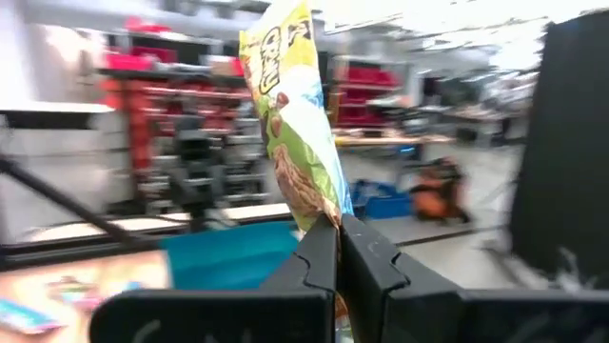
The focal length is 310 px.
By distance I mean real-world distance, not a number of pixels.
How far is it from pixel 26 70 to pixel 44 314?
14.189ft

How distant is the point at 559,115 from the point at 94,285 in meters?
2.499

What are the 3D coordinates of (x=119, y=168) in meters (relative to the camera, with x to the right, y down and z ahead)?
(-1.557, -0.043, 2.558)

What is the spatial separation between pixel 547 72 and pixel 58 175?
4.171 m

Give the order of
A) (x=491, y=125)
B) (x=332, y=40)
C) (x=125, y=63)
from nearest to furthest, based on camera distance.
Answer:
(x=125, y=63)
(x=332, y=40)
(x=491, y=125)

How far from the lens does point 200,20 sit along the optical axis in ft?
12.650

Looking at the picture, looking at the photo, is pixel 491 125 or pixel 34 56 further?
pixel 491 125

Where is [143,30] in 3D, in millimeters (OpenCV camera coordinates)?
(-1819, -1600, 3419)

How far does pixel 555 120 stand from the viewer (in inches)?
77.67

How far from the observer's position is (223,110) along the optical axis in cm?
218.1

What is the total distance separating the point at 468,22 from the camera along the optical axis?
405.6 cm

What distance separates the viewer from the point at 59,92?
367.4 centimetres

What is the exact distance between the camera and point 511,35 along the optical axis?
4384mm

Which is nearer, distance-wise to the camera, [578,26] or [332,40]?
[578,26]

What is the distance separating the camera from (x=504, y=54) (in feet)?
15.200

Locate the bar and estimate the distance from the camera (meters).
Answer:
(322, 218), 0.100 meters

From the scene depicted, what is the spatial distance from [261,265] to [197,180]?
0.238 metres

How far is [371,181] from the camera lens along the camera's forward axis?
3.137 m
